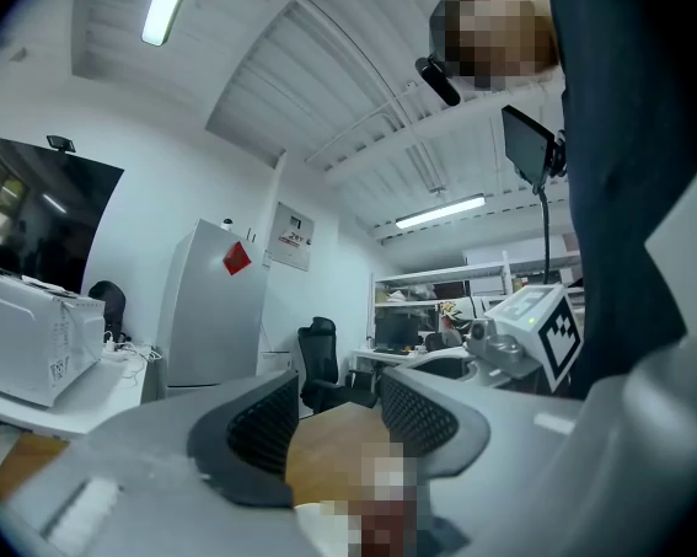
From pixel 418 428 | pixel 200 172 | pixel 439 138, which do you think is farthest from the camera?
pixel 439 138

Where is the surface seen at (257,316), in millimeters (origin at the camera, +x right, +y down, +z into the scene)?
(-535, 229, 1016)

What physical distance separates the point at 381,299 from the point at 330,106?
2.44 meters

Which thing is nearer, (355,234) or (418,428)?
(418,428)

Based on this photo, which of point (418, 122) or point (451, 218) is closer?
point (418, 122)

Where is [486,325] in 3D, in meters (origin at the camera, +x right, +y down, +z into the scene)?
(0.136, 0.046, 0.160)

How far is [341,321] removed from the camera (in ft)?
7.03

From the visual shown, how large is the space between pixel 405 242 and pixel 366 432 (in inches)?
119.08

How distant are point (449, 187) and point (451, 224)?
84.1cm

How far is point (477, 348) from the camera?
0.529ft

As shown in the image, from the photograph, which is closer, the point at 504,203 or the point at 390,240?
the point at 504,203

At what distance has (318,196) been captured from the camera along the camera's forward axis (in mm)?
1991

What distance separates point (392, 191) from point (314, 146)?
1151 millimetres

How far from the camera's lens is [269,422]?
74 millimetres

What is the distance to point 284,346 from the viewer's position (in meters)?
1.47

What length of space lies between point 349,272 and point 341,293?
326 mm

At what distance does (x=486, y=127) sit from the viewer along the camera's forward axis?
1239mm

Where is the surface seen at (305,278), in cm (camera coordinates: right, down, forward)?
(-40.8, 0.1, 173.6)

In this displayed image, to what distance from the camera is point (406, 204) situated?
252.3cm

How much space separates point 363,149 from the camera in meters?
1.67

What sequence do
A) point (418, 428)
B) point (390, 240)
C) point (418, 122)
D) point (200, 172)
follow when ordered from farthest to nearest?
point (390, 240) > point (418, 122) > point (200, 172) > point (418, 428)

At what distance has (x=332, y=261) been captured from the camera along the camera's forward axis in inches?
81.96

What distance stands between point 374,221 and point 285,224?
1757 millimetres
